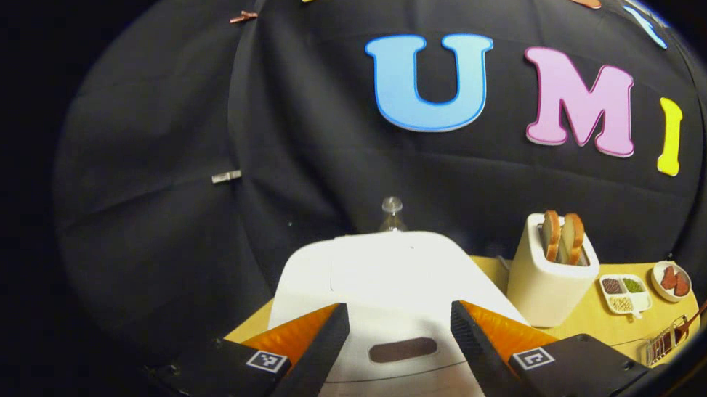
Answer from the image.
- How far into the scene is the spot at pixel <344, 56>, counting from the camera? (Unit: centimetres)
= 55.6
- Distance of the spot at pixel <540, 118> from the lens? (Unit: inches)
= 15.2
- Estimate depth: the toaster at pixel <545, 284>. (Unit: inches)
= 8.9
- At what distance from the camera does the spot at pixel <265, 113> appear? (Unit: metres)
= 0.723
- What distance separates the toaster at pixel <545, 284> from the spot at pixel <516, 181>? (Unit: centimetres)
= 33.8
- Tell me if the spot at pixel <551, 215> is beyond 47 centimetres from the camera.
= nope
